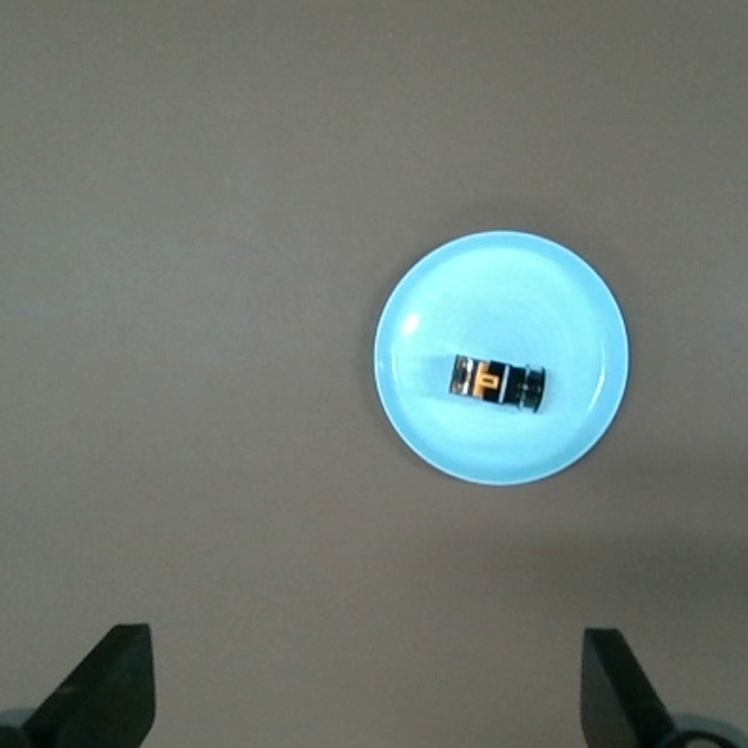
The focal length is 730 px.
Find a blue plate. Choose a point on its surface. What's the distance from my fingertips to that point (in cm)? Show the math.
Where the fingertips would meet: pixel (367, 668), depth: about 16.4 cm
Blue plate: pixel (513, 298), depth: about 54.5 cm
Ahead = object depth - fingertip depth = 54.5 - 16.4 = 38.1 cm
Right of the fingertips: about 8.5 cm
Down from the fingertips: about -13.2 cm
Straight-line distance = sqrt(ahead^2 + right^2 + down^2) = sqrt(38.1^2 + 8.5^2 + (-13.2)^2) = 41.2 cm
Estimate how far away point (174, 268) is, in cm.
56.1
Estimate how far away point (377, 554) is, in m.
0.564
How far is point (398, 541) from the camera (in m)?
0.563
